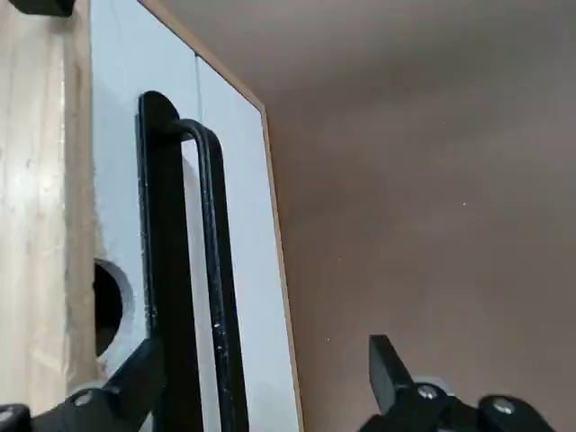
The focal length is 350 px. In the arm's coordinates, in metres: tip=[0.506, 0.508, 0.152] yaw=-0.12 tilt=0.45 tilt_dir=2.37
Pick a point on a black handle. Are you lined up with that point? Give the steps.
Black handle: pixel (163, 130)
Where the gripper would land: (343, 306)
Gap right in the image ≈ -0.055 m
Gap up in the image ≈ 0.102 m
Image right, in the arm's axes = (cos(yaw), sin(yaw)) = (cos(-0.12), sin(-0.12)) = (0.993, -0.120)
Image up, in the arm's axes = (-sin(yaw), cos(yaw)) = (0.120, 0.993)
Move = gap right × image right + gap up × image up = -0.055 × (0.993, -0.120) + 0.102 × (0.120, 0.993) = (-0.042, 0.108) m
Goal = tip + move = (0.506, 0.508) + (-0.042, 0.108) = (0.464, 0.616) m
Distance to move = √((-0.042)² + 0.108²) = 0.116 m
Lined up (within 0.02 m)? 0.116 ≥ 0.02, so no
